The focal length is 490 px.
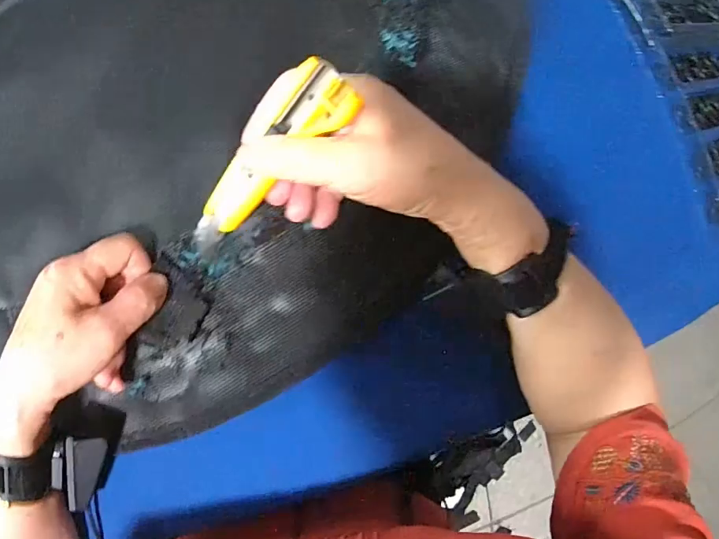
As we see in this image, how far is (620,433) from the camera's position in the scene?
288 millimetres

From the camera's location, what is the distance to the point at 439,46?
370mm

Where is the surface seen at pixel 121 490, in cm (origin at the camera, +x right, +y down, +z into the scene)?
(-17.2, 16.5, 30.1)

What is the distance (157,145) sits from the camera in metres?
0.316

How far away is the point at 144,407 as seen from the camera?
12.08 inches

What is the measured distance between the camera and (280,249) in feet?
1.099

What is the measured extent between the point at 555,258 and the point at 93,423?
0.333 m

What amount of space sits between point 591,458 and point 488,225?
0.592 ft

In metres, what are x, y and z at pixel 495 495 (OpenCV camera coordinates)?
(0.373, 0.562, 1.119)

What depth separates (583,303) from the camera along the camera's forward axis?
28.6 cm

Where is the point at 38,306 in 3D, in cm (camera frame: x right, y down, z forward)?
(-18.2, 1.9, 23.3)

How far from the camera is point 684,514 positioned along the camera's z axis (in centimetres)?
20.9

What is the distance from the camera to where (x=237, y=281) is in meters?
0.326

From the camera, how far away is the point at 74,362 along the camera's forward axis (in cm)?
23.1
